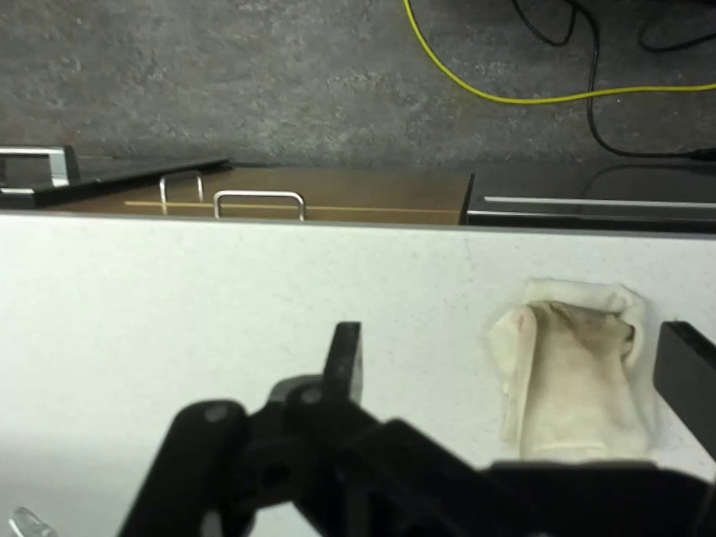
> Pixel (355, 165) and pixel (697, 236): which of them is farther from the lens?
pixel (355, 165)
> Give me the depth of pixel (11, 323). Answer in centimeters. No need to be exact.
61 cm
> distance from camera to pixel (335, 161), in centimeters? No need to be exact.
138 cm
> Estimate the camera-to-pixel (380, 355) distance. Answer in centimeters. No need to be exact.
52 cm
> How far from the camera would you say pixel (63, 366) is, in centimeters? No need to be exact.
61 cm
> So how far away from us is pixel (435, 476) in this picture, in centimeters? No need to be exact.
8 cm
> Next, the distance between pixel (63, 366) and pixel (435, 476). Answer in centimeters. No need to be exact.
63 cm
